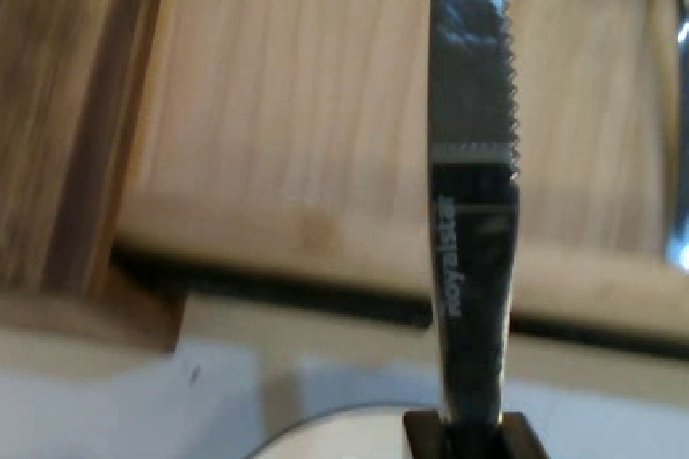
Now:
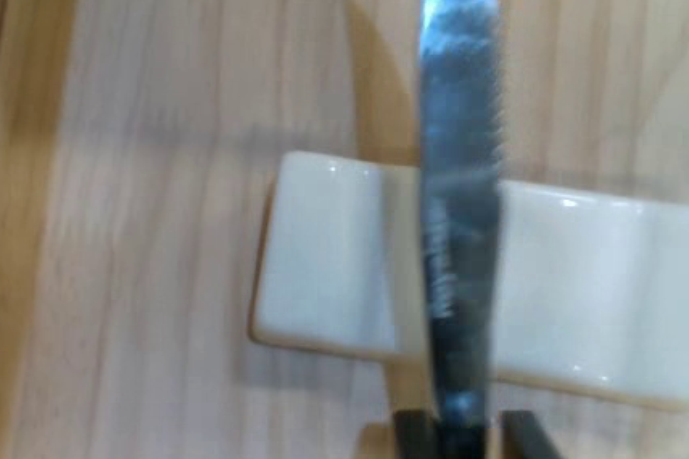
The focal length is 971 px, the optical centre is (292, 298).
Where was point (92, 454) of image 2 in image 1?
[221, 2]
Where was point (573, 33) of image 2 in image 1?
out of view
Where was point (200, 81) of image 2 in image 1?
out of view
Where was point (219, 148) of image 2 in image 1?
out of view
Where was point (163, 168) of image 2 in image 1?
out of view
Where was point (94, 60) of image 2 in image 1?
out of view
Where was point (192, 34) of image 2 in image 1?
out of view
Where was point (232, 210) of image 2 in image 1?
out of view
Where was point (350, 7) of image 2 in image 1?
out of view
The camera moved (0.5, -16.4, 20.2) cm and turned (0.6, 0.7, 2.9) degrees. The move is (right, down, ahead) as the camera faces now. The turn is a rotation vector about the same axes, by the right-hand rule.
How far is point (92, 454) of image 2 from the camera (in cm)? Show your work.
Match in image 1: (221, 2)
Lens distortion: small
With the camera's turn undone = (221, 2) rotated by (-0.6, -0.7, -2.9) degrees = (195, 17)
Disparity in y = 17 - 454 = -437 px
Pixels from centre = 17 - 298 = -281 px
Depth = (focal length × move down - pixels from centre × move ahead) / disparity = (971 × (-16.4) - (-281) × 20.2) / (-437) = (-15924.4 - (-5676.2)) / (-437) = -10248.2 / (-437) = 23.5 cm
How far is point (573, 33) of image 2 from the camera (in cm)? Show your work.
Match in image 1: out of view, so can't triangulate
Depth by eye ≈ 24.4 cm
